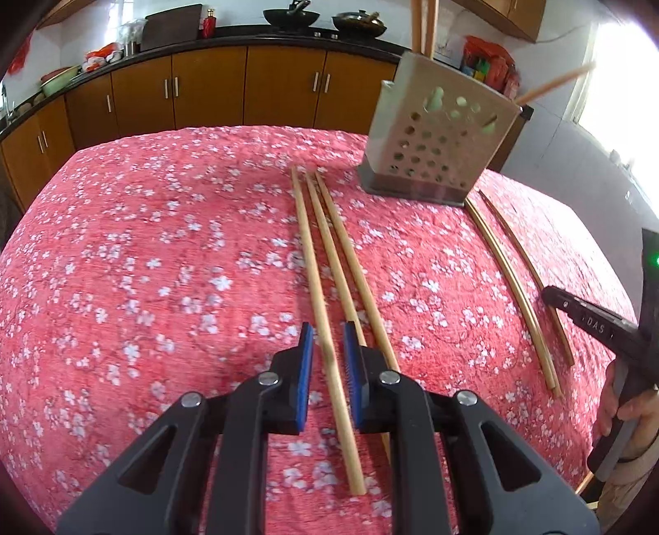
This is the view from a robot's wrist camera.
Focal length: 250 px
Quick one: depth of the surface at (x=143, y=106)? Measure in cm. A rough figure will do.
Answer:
83
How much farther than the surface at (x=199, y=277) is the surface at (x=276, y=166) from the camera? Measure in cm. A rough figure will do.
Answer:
9
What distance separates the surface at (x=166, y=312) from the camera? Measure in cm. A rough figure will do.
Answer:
13
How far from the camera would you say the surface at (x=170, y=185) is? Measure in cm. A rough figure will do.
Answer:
20
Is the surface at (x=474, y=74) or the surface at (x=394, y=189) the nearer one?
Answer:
surface at (x=394, y=189)
